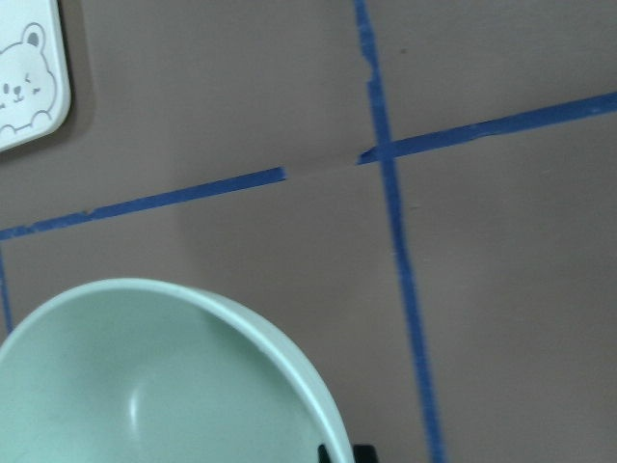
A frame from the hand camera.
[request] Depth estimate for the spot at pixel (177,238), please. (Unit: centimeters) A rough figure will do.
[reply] 35 centimeters
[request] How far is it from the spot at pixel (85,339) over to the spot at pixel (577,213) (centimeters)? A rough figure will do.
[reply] 25 centimeters
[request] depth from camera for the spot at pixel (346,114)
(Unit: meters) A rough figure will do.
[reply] 0.29 meters
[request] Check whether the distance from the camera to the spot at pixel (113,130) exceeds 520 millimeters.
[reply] no
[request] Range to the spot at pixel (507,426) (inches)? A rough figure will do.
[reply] 10 inches
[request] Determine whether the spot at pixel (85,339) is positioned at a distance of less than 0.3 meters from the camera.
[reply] yes
